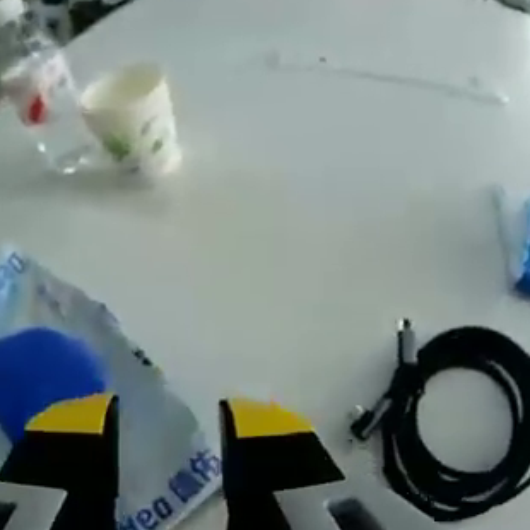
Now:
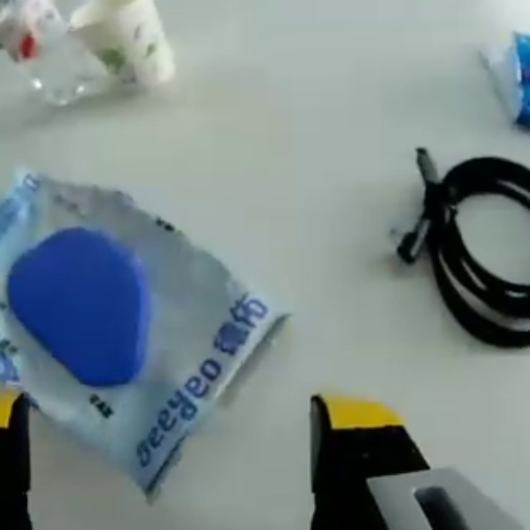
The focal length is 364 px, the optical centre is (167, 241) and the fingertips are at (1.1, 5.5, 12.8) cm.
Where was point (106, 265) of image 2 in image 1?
[79, 378]
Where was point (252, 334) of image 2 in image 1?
[205, 487]
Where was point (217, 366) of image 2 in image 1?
[169, 508]
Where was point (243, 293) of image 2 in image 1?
[206, 447]
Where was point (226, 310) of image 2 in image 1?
[186, 459]
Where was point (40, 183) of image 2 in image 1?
[25, 266]
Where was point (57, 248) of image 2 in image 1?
[32, 345]
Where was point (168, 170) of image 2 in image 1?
[151, 284]
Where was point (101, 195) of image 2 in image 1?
[85, 302]
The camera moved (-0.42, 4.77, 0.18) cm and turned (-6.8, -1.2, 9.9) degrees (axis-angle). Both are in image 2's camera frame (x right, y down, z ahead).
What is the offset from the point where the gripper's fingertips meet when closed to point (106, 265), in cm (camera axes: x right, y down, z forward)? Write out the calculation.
Match in image 1: (79, 378)
Lens distortion: too large to triangulate
Estimated depth: about 19.2 cm
Right of the camera = (x - centre x) * depth / focal length = (106 - 167) * 19.2 / 364 = -3.2 cm
Down from the camera = (y - centre y) * depth / focal length = (265 - 241) * 19.2 / 364 = 1.3 cm
From the fingertips = (right, down, depth) - fingertips = (-3.2, 1.3, 19.2) - (1.1, 5.5, 12.8) = (-4.3, -4.2, 6.4) cm
Would the fingertips close on that exact spot? no
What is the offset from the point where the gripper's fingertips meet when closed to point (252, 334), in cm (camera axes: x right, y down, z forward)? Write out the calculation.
Match in image 1: (205, 487)
Lens distortion: too large to triangulate
Estimated depth: about 14.3 cm
Right of the camera: about 3.5 cm
Down from the camera: about 3.8 cm
From the fingertips = (right, down, depth) - fingertips = (3.5, 3.8, 14.3) - (1.1, 5.5, 12.8) = (2.4, -1.7, 1.5) cm
Would the fingertips close on that exact spot? no
